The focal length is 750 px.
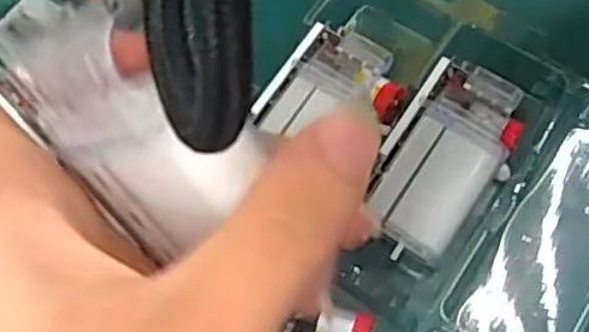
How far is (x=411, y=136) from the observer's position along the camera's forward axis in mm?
299

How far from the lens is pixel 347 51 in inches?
12.61

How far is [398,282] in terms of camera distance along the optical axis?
296mm

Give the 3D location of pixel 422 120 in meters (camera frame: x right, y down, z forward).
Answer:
(0.052, -0.018, 0.299)

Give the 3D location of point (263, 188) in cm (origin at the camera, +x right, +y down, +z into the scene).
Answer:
(-0.5, 0.4, 14.2)

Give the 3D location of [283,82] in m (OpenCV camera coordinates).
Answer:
(-0.004, -0.035, 0.318)

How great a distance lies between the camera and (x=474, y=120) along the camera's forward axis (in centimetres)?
29.9

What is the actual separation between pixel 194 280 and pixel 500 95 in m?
0.202

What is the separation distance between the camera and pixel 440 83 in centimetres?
30.6

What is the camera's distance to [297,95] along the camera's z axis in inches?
12.29

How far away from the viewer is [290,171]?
0.475 ft

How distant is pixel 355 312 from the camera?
0.957 ft

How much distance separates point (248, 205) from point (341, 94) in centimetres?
17.3

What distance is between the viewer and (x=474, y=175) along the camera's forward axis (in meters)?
0.296
